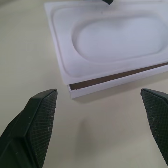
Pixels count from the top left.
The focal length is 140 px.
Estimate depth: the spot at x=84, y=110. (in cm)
roughly 14.9 cm
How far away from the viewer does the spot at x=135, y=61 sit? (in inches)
roughly 6.5 in
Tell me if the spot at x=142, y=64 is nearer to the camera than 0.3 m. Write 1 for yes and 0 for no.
1
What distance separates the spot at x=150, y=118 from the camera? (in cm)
roughly 8.8 cm
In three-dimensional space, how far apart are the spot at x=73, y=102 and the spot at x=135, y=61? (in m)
roughly 0.087 m
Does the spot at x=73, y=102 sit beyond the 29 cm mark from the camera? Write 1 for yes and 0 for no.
0
